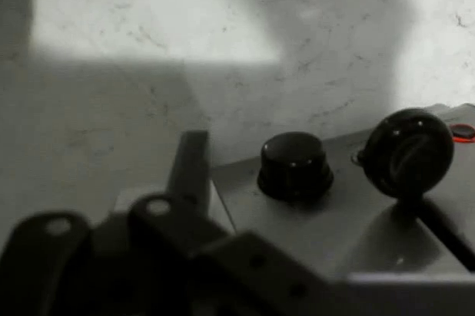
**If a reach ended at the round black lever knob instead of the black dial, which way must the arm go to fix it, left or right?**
left

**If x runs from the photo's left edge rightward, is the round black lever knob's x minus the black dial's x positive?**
yes

